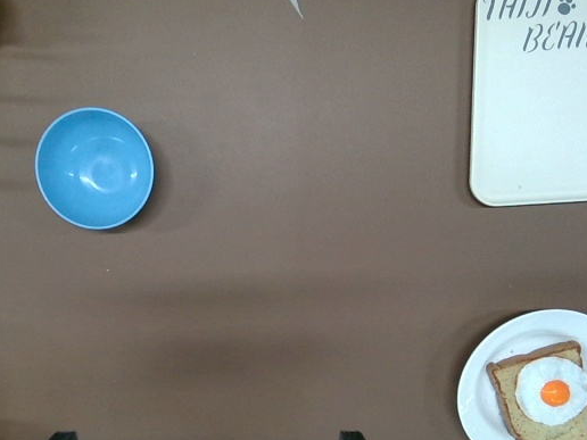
The fried egg is roughly 0.089 metres across.
The picture puts the fried egg at a depth of 0.564 metres.
A string stretched from the plate at [538, 329] to the fried egg at [554, 385] would measure 0.075 metres.
